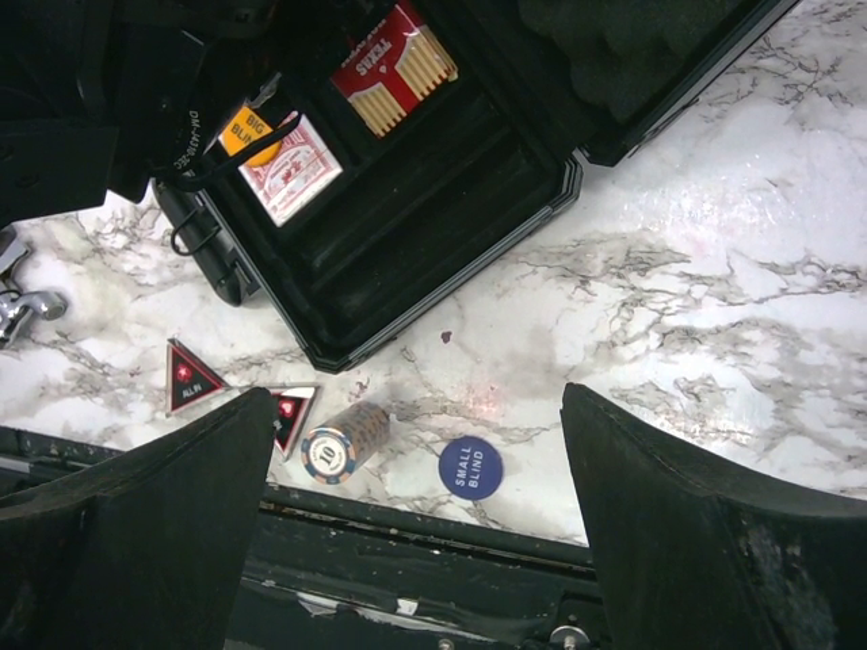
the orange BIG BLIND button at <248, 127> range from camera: 38.4 cm
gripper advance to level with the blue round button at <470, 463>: 9.6 cm
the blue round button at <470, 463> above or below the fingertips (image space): below
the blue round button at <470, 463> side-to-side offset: 3.1 cm right
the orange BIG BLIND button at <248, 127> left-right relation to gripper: left
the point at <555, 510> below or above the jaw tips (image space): below
